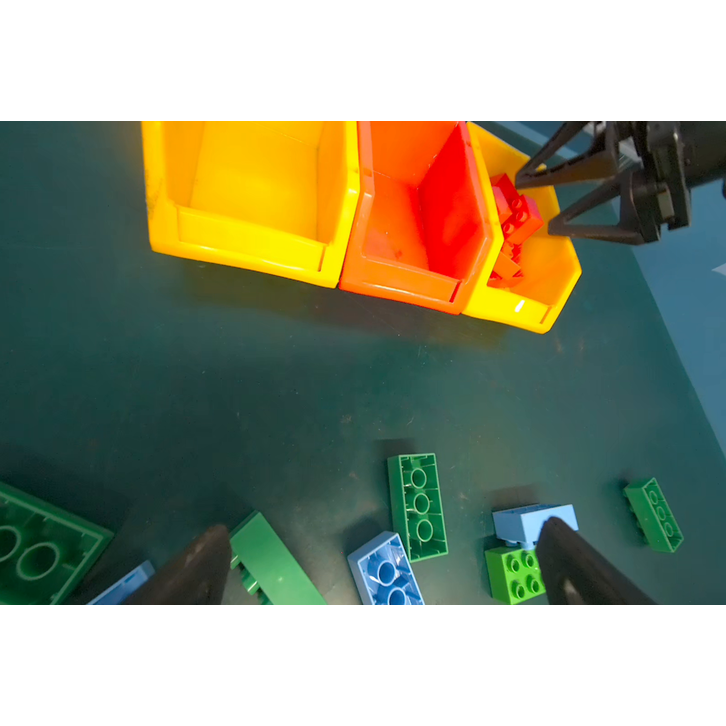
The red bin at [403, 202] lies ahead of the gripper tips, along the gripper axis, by 31.3 cm.
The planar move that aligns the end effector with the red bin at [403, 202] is 3.2 cm right and 8.2 cm up.
